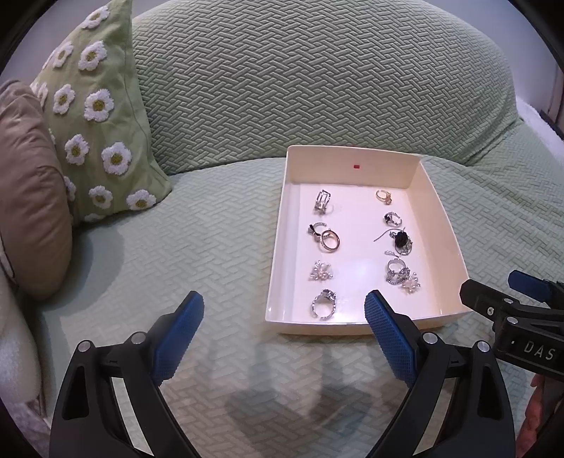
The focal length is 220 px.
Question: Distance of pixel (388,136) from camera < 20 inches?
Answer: Yes

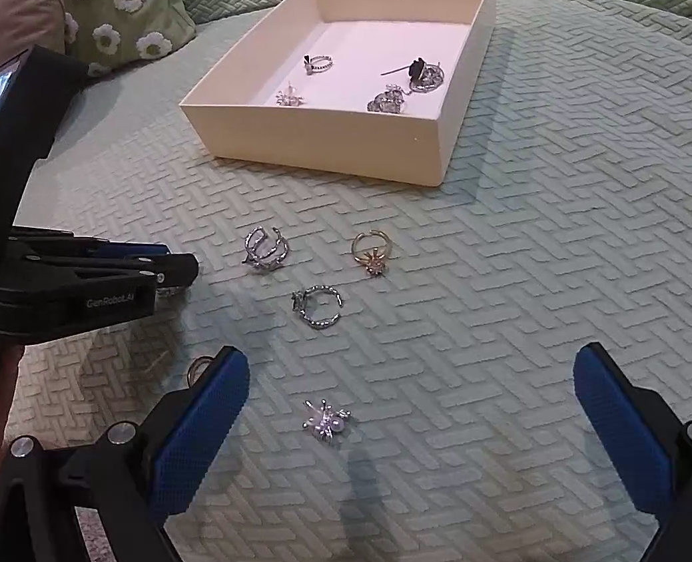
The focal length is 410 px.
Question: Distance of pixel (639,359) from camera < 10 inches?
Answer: Yes

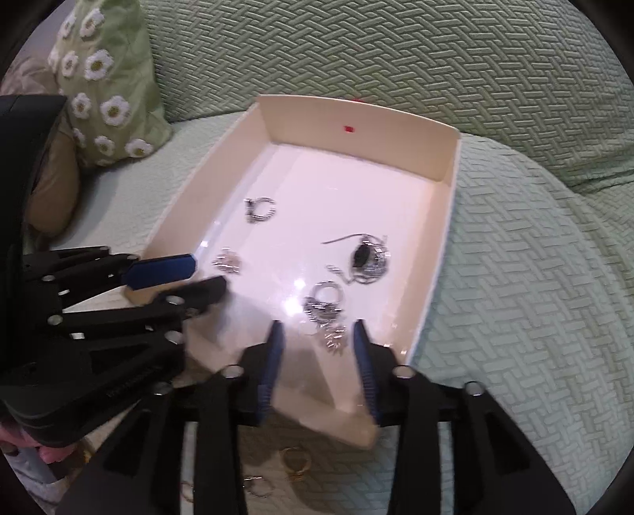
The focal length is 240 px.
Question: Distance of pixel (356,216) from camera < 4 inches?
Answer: No

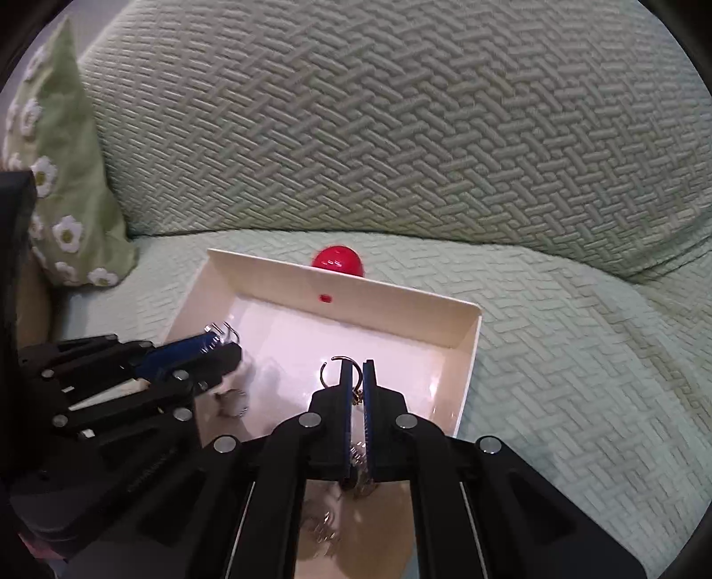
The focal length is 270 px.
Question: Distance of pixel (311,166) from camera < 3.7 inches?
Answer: No

